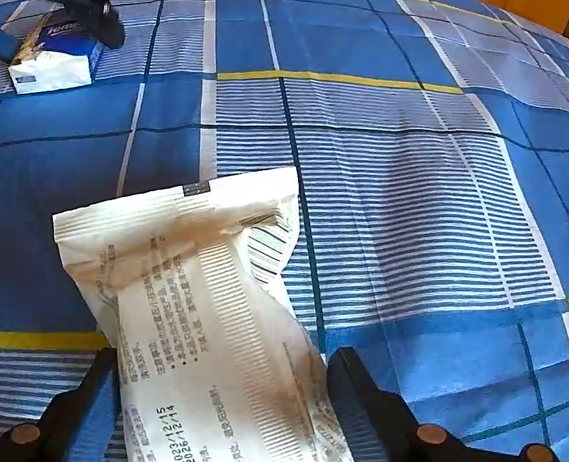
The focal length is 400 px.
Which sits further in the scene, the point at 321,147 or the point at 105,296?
the point at 321,147

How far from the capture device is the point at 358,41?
262mm

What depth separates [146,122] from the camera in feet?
0.627

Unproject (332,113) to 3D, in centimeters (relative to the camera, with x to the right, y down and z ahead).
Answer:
(2.7, -6.4, 21.2)

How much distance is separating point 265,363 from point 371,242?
8.0 cm

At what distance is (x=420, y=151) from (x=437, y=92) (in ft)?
0.223

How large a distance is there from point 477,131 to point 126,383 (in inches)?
9.16

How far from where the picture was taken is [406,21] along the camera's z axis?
0.975 feet

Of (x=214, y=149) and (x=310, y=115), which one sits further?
(x=310, y=115)

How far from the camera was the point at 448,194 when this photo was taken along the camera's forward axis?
0.620ft

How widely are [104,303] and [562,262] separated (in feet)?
0.723

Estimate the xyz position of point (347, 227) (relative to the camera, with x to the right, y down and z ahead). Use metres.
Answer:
(0.027, -0.001, 0.170)

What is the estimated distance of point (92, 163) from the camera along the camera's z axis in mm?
172

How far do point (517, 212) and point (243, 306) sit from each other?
16.6cm

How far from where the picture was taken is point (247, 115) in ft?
0.664

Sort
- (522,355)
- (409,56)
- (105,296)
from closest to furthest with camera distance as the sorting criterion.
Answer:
(105,296) < (522,355) < (409,56)

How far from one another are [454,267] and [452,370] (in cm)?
4.7

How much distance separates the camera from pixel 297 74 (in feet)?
0.749

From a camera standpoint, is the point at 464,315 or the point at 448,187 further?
the point at 448,187

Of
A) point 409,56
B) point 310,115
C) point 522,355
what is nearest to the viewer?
point 522,355

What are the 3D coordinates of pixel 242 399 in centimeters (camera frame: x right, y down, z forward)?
(-1.0, 4.6, 10.2)

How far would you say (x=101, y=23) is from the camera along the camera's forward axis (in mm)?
173

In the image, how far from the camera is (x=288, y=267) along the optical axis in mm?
156
